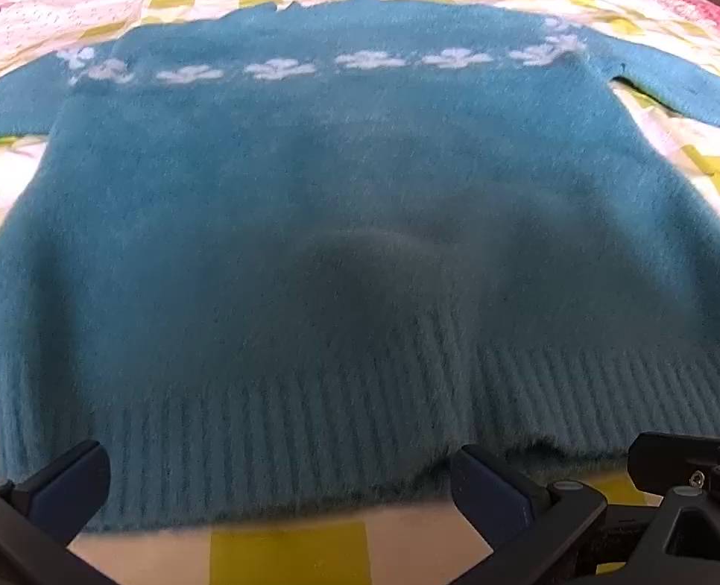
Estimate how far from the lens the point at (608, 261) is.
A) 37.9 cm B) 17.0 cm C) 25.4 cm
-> C)
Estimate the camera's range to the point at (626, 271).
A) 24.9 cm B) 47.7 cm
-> A)
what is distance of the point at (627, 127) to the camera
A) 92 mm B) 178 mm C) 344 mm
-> C)
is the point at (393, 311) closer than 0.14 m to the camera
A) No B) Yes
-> A)
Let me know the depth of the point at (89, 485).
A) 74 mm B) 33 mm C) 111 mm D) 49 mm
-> C)
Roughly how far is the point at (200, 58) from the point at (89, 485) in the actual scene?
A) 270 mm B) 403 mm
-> B)
